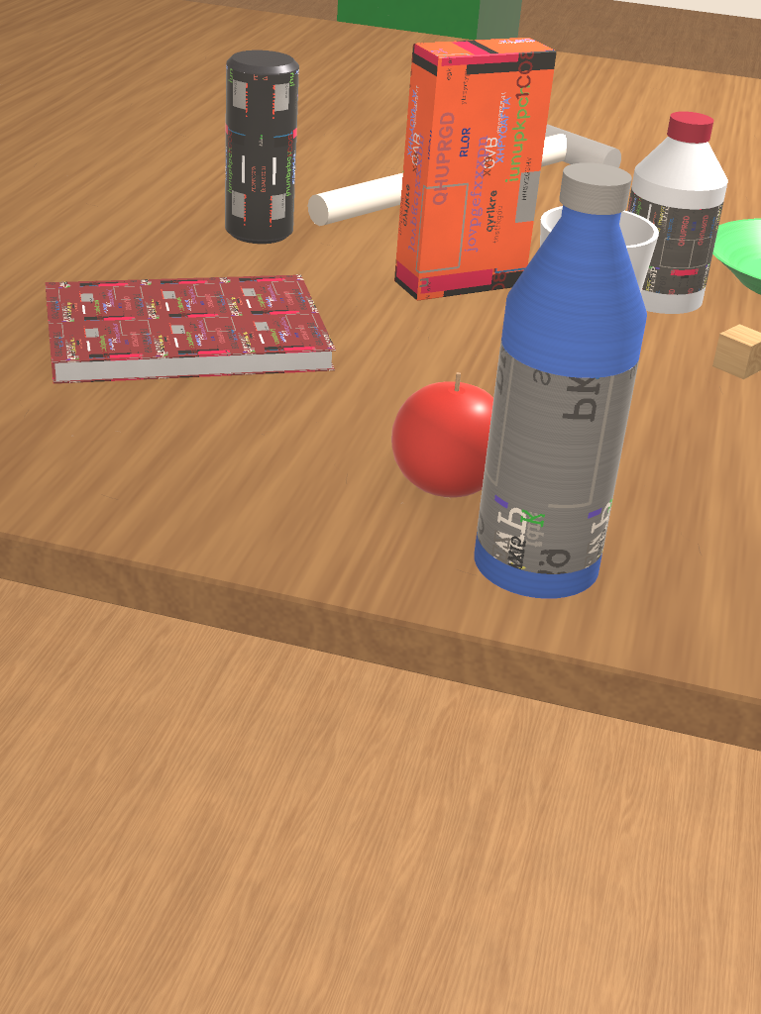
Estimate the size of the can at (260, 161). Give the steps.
Actual span ~ 13.9 cm
Endpoints: (260, 243), (262, 51)
Span in pixels = sqrt((262 - 260)**2 + (243 - 51)**2) = 192 px
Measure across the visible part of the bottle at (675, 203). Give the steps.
Actual span ~ 13.9 cm
Endpoints: (654, 311), (693, 112)
Span in pixels = sqrt((693 - 654)**2 + (311 - 112)**2) = 203 px
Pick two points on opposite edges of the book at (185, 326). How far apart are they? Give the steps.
Actual span ~ 17.6 cm
Endpoints: (48, 333), (322, 320)
Span in pixels = sqrt((322 - 48)**2 + (333 - 320)**2) = 274 px
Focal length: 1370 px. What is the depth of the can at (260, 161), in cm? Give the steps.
Distance from the camera = focal length * actual span / span in pixels = 1370 * 13.9 / 192 = 99.2 cm
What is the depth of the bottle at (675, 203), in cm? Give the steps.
Distance from the camera = focal length * actual span / span in pixels = 1370 * 13.9 / 203 = 93.8 cm
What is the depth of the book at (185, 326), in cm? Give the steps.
Distance from the camera = focal length * actual span / span in pixels = 1370 * 17.6 / 274 = 88.0 cm
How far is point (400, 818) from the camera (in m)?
1.49
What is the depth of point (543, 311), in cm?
60.8
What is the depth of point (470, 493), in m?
0.74
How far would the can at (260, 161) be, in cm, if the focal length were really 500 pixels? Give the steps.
Distance from the camera = focal length * actual span / span in pixels = 500 * 13.9 / 192 = 36.2 cm
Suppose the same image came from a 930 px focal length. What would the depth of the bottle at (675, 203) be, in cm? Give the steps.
Distance from the camera = focal length * actual span / span in pixels = 930 * 13.9 / 203 = 63.7 cm
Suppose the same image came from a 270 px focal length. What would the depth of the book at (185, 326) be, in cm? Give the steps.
Distance from the camera = focal length * actual span / span in pixels = 270 * 17.6 / 274 = 17.3 cm
